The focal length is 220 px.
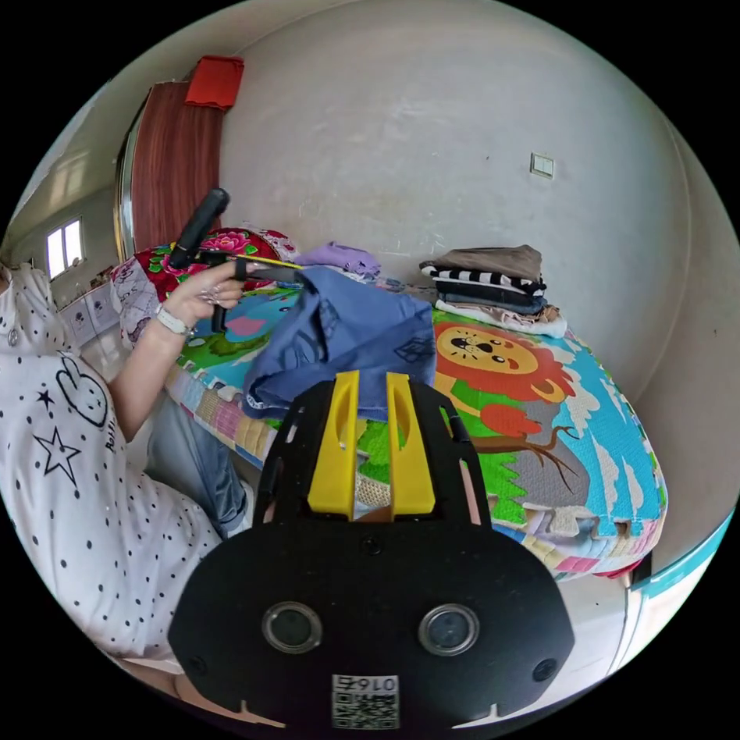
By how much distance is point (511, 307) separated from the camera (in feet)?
2.188

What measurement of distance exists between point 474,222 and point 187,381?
131.7cm

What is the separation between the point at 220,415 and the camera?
0.387 m

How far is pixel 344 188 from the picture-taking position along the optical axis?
100.1cm

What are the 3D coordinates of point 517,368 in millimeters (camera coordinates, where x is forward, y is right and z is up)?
(460, 355, 6)

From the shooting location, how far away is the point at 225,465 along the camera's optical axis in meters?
0.600

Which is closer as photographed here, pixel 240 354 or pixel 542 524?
pixel 542 524

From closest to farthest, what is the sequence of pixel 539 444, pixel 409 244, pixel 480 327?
pixel 539 444 < pixel 480 327 < pixel 409 244

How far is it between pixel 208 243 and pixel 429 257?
4.121 ft

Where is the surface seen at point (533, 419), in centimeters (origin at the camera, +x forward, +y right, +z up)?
(31.6, 28.7, -8.5)

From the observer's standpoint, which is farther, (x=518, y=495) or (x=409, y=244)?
(x=409, y=244)

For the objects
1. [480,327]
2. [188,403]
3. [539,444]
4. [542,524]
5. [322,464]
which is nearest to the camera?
[322,464]

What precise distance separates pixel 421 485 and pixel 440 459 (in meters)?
0.012

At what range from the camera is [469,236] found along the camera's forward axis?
926 millimetres

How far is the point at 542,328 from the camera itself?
2.078ft

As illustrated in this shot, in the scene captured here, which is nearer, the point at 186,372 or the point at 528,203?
the point at 186,372

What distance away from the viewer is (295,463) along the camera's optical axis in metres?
0.069

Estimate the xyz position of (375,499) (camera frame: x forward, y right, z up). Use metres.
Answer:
(0.246, 0.007, -0.162)

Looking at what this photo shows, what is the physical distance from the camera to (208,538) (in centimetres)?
25.7

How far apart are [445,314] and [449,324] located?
10.0 cm

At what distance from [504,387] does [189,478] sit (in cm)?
76.0

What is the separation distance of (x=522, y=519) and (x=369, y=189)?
1411mm

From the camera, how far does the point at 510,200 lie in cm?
73.8
